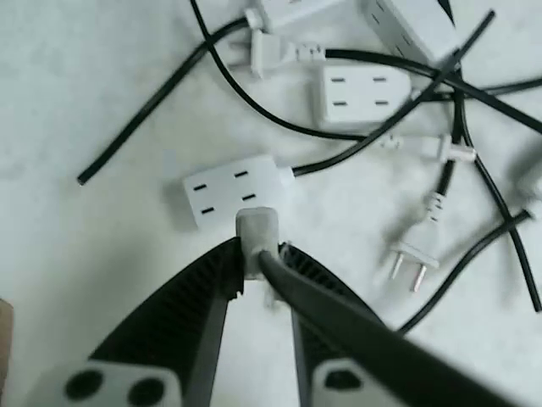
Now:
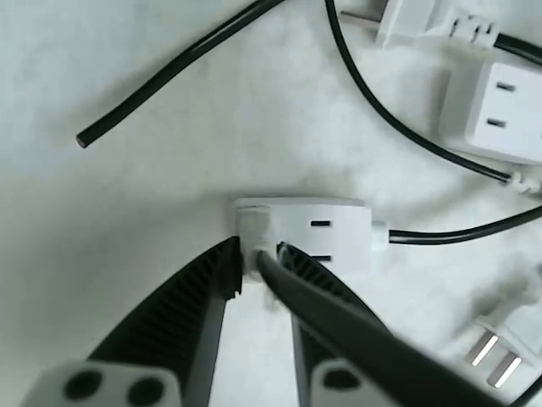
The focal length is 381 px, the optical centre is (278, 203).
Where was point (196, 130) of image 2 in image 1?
[155, 163]
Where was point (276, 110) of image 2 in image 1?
[205, 137]
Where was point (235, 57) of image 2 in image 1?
[170, 111]
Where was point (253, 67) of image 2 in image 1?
[183, 114]
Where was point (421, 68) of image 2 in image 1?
[292, 86]
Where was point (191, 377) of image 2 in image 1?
on the gripper
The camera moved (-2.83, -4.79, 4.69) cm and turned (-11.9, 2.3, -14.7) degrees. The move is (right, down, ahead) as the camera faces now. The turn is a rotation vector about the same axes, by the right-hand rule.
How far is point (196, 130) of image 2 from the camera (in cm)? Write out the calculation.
Match in image 1: (155, 163)
Lens distortion: small
Without the rotation = (155, 163) rotated by (11.9, -2.3, 14.7) degrees = (157, 45)
Disparity in y = 45 - 130 = -85 px
Pixels from centre = 45 - 203 = -158 px
Depth = (focal length * move down - pixels from centre * move ahead) / disparity = (381 * (-4.79) - (-158) * 4.69) / (-85) = (-1824.99 - (-741.02)) / (-85) = -1083.97 / (-85) = 12.8 cm
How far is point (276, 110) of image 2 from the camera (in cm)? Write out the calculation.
Match in image 1: (205, 137)
Lens distortion: small
Without the rotation = (205, 137) rotated by (11.9, -2.3, 14.7) degrees = (215, 31)
Disparity in y = 31 - 110 = -79 px
Pixels from centre = 31 - 203 = -172 px
Depth = (focal length * move down - pixels from centre * move ahead) / disparity = (381 * (-4.79) - (-172) * 4.69) / (-79) = (-1824.99 - (-806.68)) / (-79) = -1018.31 / (-79) = 12.9 cm
